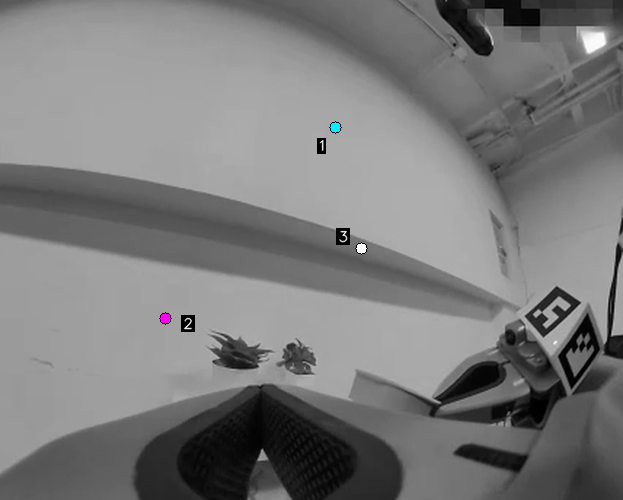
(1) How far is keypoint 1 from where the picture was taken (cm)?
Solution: 84.2
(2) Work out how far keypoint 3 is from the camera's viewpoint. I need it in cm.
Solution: 79.7
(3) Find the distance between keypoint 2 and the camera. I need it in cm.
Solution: 49.0
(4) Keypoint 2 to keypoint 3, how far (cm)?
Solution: 67.6
